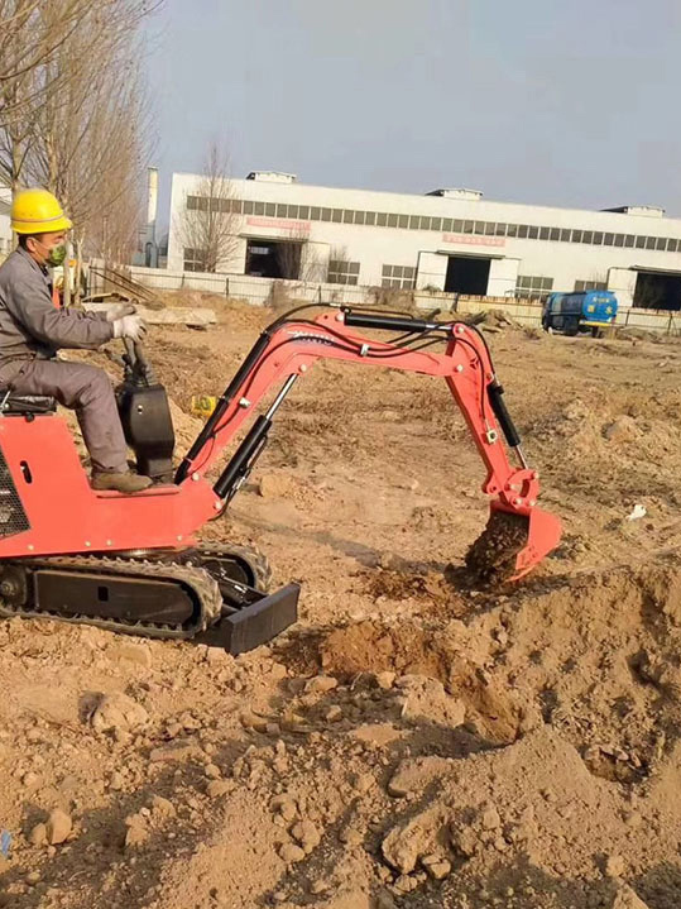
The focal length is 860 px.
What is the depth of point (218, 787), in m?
3.355
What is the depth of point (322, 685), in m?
4.451
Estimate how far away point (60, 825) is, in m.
3.182
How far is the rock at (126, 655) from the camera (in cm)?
473.0
